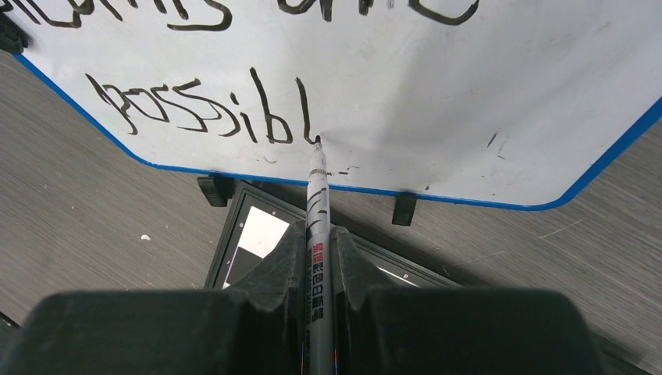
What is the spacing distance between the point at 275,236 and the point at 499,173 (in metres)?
0.159

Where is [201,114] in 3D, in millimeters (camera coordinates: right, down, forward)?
(-70, -43, 189)

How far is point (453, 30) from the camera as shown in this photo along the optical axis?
0.113 meters

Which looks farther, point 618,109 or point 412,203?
point 412,203

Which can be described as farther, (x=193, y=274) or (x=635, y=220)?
(x=193, y=274)

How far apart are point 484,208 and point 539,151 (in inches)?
3.59

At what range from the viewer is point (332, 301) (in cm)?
10.3

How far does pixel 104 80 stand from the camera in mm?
180

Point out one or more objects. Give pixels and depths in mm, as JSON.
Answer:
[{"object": "marker", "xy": [315, 191], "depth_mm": 149}]

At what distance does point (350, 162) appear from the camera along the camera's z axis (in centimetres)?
19.8

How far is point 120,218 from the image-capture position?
1.028 feet

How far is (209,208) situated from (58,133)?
16.4cm

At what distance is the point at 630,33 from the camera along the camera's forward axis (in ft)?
0.330

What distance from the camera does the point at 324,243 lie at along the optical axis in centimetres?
12.1

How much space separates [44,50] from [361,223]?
0.214m

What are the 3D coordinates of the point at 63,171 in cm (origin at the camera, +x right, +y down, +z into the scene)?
(-25.0, -1.9, 31.7)

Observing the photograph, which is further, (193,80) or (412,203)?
(412,203)

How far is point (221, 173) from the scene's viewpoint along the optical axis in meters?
0.248
